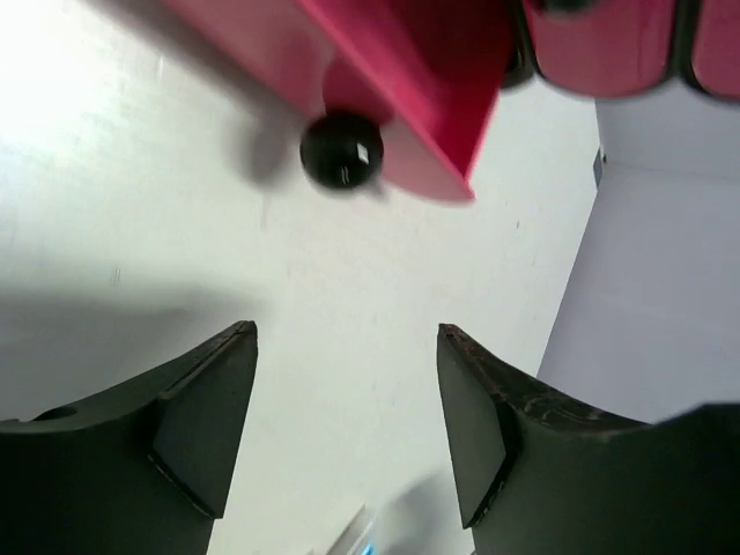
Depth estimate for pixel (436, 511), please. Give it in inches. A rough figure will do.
Estimated at 20 in.

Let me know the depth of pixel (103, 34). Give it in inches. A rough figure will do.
Somewhere near 5 in.

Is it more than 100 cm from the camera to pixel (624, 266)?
No.

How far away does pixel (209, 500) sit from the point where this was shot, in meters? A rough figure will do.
Estimated at 0.11 m.

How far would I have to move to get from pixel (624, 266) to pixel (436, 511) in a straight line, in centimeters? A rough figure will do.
About 55 cm.

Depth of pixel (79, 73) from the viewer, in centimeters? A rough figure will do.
Maybe 12 cm.

